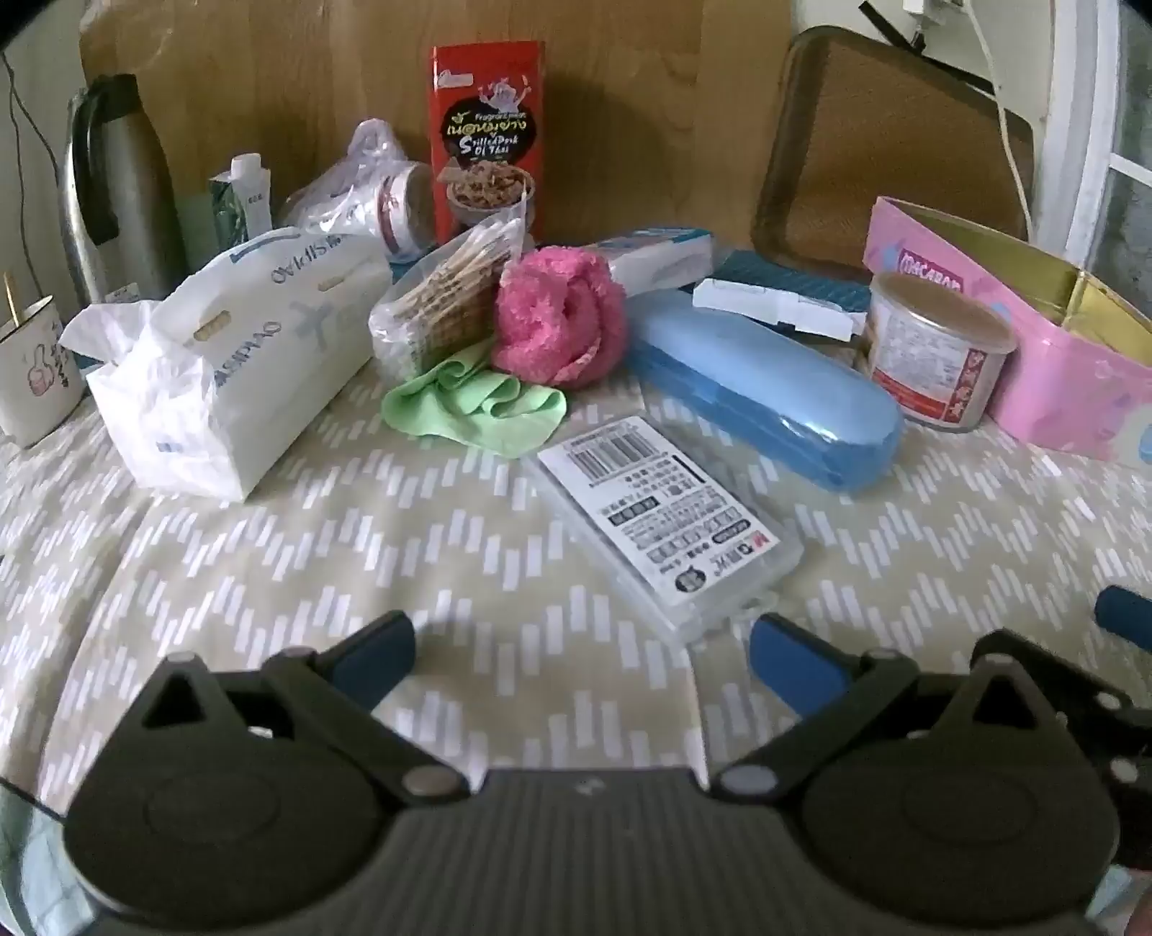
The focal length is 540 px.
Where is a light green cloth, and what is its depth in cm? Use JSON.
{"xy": [474, 404], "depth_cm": 22.0}
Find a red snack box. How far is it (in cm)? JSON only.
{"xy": [486, 102], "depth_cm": 30.8}
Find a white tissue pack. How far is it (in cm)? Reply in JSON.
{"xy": [214, 375], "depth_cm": 15.0}
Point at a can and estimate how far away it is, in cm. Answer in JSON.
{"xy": [937, 352], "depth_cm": 20.4}
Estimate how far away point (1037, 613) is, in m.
0.147
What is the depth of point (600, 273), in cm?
20.2
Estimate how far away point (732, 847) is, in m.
0.046
